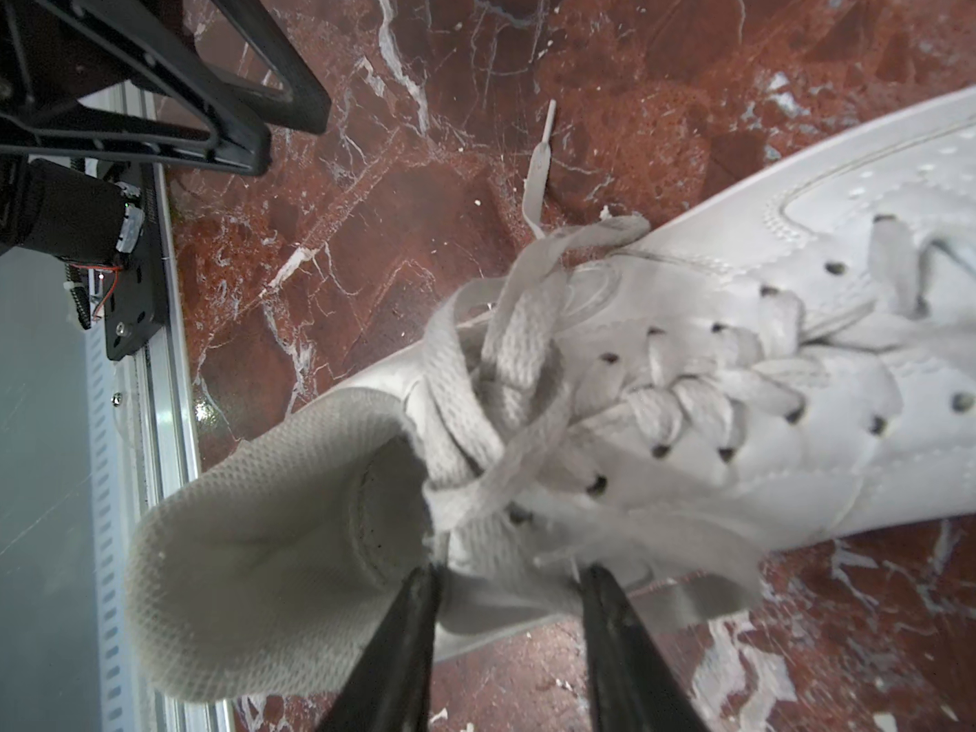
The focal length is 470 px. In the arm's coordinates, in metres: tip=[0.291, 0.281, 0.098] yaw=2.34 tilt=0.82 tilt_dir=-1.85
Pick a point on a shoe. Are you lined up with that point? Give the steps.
Shoe: pixel (889, 340)
Going straight down, the gripper lands at: (498, 588)
Error right in the image ≈ 0.073 m
Error up in the image ≈ 0.044 m
Image right, in the arm's axes = (cos(yaw), sin(yaw)) = (cos(2.34), sin(2.34)) = (-0.696, 0.718)
Image up, in the arm's axes = (-sin(yaw), cos(yaw)) = (-0.718, -0.696)
Move = error right × image right + error up × image up = 0.073 × (-0.696, 0.718) + 0.044 × (-0.718, -0.696) = (-0.082, 0.022) m
New position = tip + move = (0.291, 0.281) + (-0.082, 0.022) = (0.209, 0.303) m
Distance to move = √((-0.082)² + 0.022²) = 0.085 m
Lined up (within 0.02 m)? 0.085 ≥ 0.02, so no
